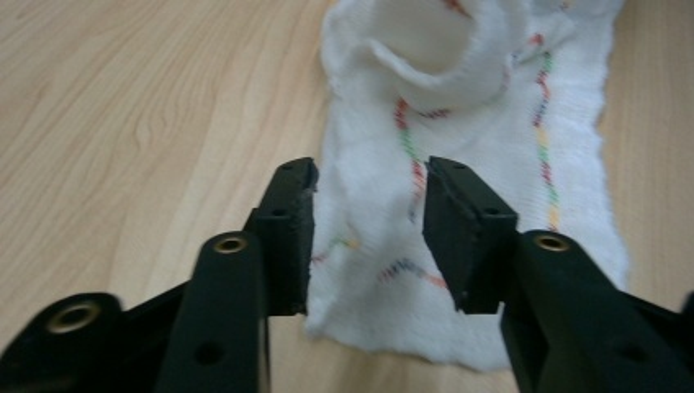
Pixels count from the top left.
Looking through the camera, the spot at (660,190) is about 6.2 inches away.
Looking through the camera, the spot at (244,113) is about 7.3 inches away.
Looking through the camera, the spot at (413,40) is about 6.3 inches away.
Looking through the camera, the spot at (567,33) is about 8.0 inches away.
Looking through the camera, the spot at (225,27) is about 8.6 inches away.
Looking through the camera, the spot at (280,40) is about 8.3 inches away.
